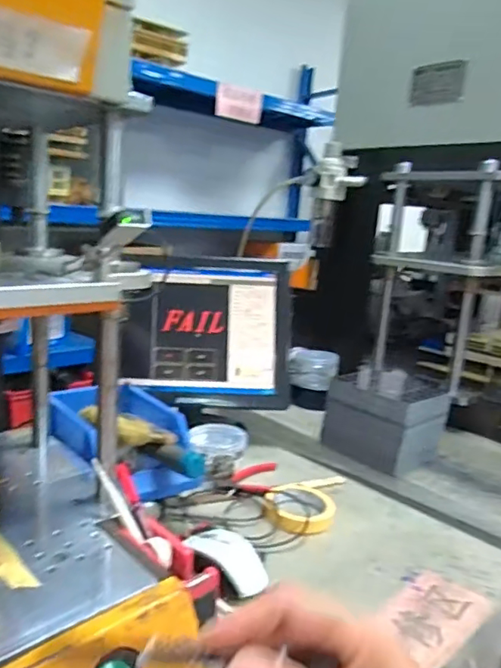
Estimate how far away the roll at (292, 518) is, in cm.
78.6
